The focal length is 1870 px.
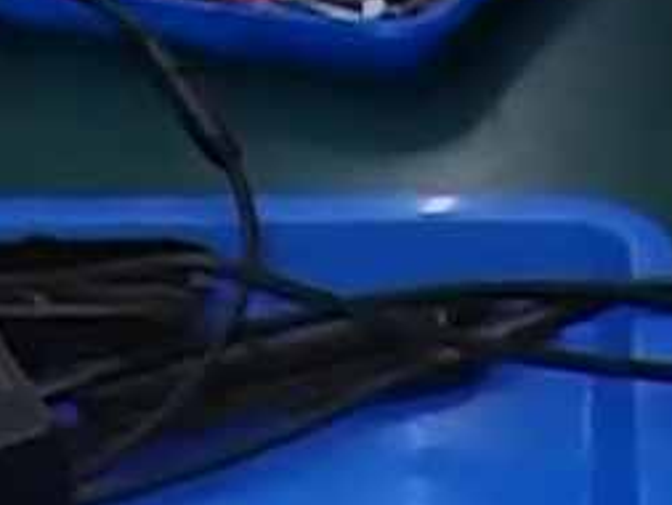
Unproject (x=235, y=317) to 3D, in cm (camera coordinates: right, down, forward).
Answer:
(-2.8, 1.8, 51.7)

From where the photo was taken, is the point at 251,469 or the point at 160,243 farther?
the point at 160,243

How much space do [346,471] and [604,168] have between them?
1.471 ft

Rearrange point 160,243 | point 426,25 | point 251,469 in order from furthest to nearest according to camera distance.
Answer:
point 426,25, point 160,243, point 251,469

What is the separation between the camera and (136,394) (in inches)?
20.62

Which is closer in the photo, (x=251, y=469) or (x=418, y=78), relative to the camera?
(x=251, y=469)

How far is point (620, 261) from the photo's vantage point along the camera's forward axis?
1.854ft

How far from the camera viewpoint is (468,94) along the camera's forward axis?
2.537 feet

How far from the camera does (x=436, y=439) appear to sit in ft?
1.754

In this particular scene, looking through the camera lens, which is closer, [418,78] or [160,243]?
[160,243]

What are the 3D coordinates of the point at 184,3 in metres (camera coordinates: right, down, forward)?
(-0.059, -0.097, 0.724)

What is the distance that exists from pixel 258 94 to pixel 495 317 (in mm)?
205

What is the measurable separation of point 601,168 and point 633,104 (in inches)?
1.54

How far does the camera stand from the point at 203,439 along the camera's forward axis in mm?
513

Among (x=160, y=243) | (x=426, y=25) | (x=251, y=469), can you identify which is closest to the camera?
(x=251, y=469)

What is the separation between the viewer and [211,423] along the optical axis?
526 mm

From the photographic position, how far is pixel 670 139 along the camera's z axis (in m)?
0.983

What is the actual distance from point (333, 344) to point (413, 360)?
0.076 ft

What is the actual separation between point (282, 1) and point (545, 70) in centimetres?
17.9

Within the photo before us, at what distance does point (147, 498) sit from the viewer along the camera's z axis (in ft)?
1.622

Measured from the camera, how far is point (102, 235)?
1.873 feet

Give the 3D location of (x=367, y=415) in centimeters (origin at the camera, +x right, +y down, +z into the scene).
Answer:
(0.9, 4.7, 53.2)

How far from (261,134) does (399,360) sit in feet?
0.528
